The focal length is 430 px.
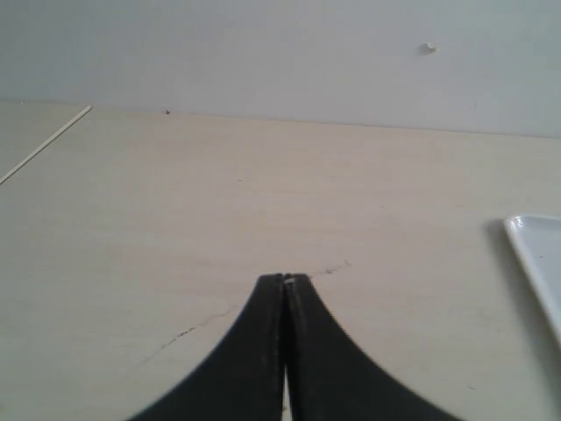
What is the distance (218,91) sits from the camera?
69.0cm

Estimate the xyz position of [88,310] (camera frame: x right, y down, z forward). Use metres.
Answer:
(-0.154, 0.096, 0.352)

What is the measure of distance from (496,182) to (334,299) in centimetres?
30.2

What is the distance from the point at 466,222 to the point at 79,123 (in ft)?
1.845

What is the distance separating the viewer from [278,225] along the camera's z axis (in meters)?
0.455

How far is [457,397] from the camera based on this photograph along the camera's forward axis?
29.6 centimetres

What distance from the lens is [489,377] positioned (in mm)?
309

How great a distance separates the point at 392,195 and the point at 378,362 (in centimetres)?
23.7

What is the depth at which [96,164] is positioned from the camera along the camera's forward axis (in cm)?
55.8

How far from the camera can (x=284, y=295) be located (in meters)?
0.101

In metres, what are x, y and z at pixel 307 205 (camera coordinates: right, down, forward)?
(0.032, 0.017, 0.490)

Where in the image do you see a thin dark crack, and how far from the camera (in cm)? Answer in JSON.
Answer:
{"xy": [188, 331], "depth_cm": 33.5}

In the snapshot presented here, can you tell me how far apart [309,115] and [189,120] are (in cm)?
19.3

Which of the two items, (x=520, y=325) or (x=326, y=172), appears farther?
(x=326, y=172)

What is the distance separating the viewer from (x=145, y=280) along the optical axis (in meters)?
0.382

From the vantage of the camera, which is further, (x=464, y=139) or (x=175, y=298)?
(x=464, y=139)

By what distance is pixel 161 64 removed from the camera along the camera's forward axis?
67.2 centimetres

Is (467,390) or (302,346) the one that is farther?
(467,390)
